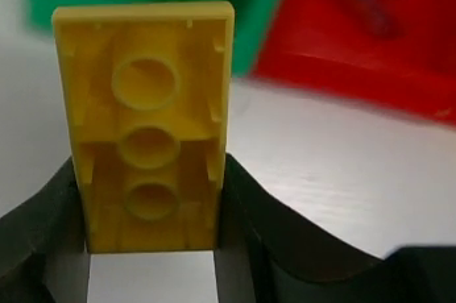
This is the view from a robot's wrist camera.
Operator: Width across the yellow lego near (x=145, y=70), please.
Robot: 3.2 centimetres.
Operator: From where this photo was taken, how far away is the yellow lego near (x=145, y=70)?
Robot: 10.0 centimetres.
